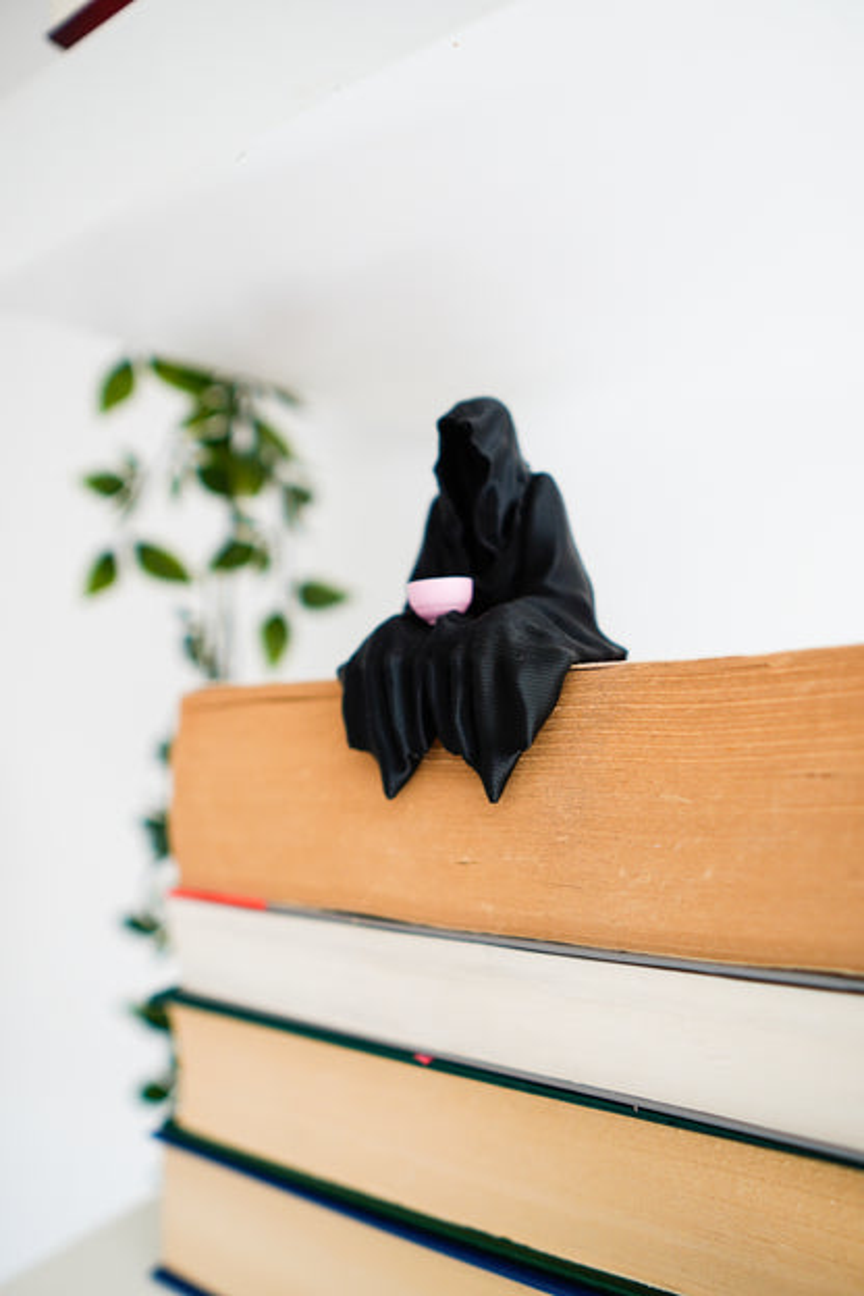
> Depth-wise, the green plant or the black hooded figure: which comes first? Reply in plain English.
The black hooded figure is closest.
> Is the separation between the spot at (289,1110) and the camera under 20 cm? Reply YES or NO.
NO
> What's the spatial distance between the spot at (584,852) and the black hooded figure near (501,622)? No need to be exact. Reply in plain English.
~6 cm
